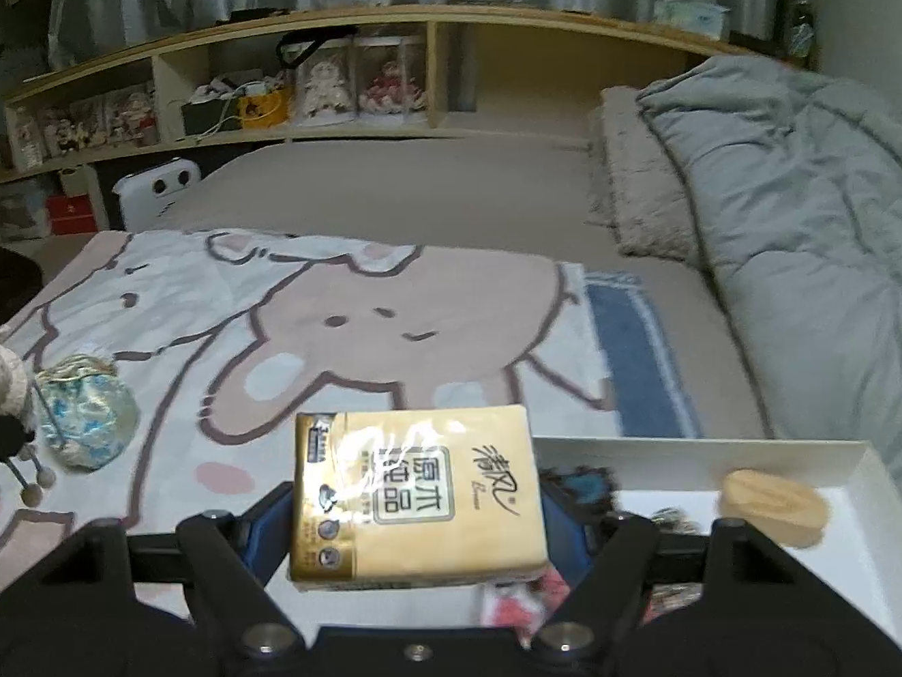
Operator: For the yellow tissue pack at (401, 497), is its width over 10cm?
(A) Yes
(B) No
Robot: (B) No
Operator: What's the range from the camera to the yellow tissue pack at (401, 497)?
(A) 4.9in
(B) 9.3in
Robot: (A) 4.9in
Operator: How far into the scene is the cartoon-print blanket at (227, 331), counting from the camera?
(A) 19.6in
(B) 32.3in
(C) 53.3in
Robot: (A) 19.6in
